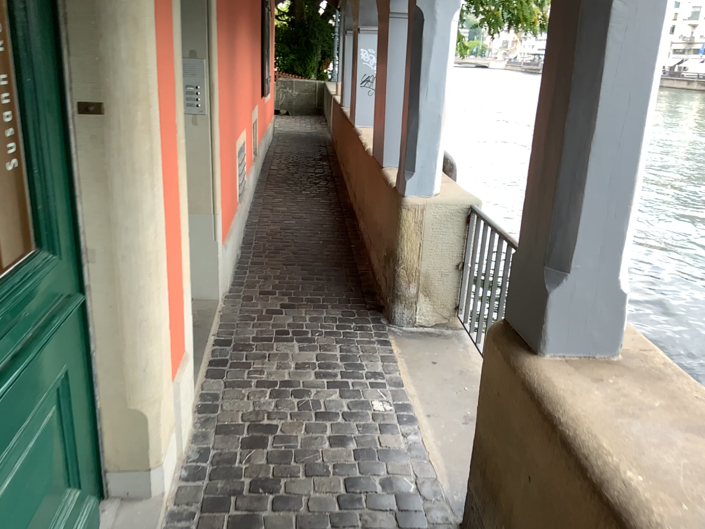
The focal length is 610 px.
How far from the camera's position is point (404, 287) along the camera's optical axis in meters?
3.49

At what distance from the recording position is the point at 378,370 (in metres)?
2.99

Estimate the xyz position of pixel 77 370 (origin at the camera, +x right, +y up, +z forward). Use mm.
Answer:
(-749, -290, 1651)

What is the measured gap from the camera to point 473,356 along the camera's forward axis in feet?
10.6

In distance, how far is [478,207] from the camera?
339 centimetres

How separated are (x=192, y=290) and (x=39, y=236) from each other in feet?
4.47

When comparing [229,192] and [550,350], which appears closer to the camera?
[550,350]

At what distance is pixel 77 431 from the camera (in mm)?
1647

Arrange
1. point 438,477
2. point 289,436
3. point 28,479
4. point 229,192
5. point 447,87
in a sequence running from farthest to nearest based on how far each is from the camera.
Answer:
point 229,192 > point 447,87 > point 289,436 > point 438,477 > point 28,479

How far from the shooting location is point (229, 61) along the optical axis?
3.71 metres

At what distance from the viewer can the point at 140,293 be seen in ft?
5.92

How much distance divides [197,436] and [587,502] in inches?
64.3

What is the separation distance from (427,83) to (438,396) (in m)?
1.56

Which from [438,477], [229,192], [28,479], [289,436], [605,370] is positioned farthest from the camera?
[229,192]

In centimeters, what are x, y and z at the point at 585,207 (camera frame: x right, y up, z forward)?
(55, 14, 146)

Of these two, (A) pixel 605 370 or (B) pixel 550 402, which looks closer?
(B) pixel 550 402

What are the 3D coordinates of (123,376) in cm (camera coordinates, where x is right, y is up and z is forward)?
(-71, -35, 187)

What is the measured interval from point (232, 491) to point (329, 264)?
8.19 ft

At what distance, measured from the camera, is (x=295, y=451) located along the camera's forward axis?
2.33 metres

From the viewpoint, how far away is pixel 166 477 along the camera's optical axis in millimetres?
2078

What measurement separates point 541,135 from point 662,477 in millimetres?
827

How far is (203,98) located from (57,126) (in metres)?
1.51
